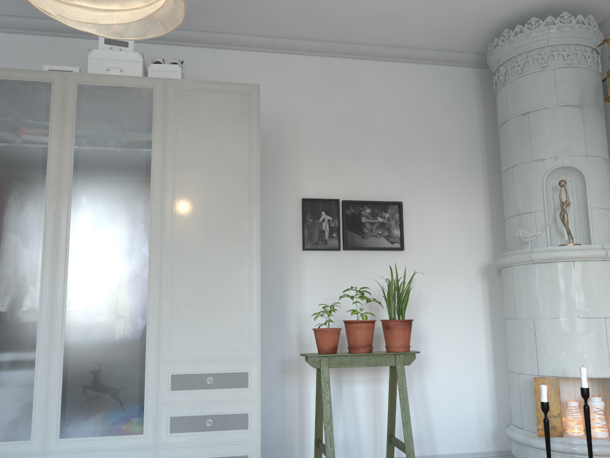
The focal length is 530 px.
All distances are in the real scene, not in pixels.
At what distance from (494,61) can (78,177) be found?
407 centimetres

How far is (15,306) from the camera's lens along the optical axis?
4.83 meters

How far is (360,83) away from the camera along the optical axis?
3.67m

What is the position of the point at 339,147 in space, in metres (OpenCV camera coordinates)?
(0.24, -0.62, 3.57)

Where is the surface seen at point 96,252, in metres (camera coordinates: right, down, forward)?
(-1.97, 0.13, 5.01)

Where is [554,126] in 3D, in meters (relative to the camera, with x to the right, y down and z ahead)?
(1.47, -0.66, 3.11)

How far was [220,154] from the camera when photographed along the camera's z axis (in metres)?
2.66

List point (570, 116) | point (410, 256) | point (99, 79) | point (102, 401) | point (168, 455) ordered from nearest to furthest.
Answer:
point (168, 455) → point (99, 79) → point (570, 116) → point (410, 256) → point (102, 401)

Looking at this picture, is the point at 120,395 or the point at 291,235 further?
the point at 120,395

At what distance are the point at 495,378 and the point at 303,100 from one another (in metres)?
2.27

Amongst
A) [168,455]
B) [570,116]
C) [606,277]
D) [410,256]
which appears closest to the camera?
[168,455]

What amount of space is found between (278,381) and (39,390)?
1.39 metres

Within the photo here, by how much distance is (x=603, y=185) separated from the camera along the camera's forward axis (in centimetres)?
307

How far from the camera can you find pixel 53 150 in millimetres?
2520

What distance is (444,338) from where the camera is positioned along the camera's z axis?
351 cm

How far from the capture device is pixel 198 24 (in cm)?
335

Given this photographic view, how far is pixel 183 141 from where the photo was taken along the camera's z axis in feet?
8.67

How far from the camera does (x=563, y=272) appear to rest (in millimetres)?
2934

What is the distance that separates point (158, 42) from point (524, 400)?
10.3 ft

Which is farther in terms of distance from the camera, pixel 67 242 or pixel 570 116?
pixel 570 116

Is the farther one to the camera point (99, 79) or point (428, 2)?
point (428, 2)

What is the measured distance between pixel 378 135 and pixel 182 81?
4.86ft

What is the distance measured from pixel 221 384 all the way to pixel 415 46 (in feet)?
8.55
